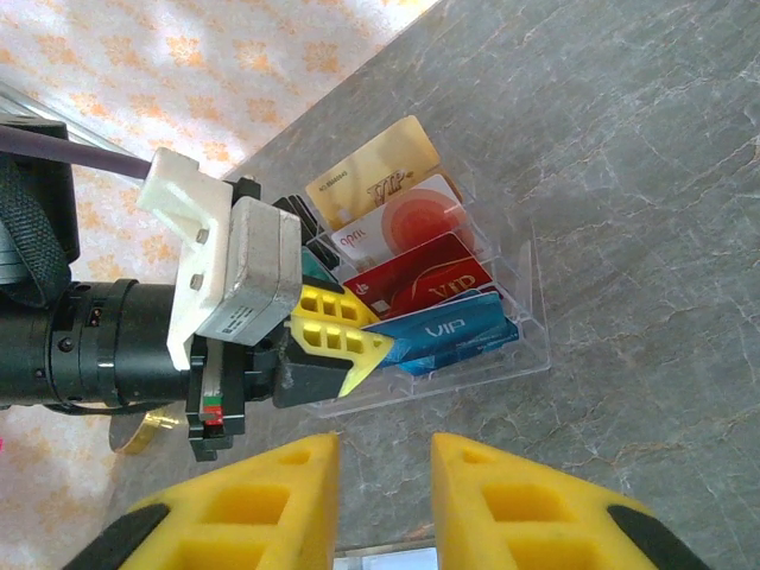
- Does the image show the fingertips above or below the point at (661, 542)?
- In the image, the fingertips are above the point at (661, 542).
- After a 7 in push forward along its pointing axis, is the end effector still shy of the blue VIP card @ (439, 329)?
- no
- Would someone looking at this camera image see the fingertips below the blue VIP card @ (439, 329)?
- Yes.
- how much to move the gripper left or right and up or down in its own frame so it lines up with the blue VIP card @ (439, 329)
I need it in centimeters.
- You'd move 3.0 cm right and 6.2 cm down.
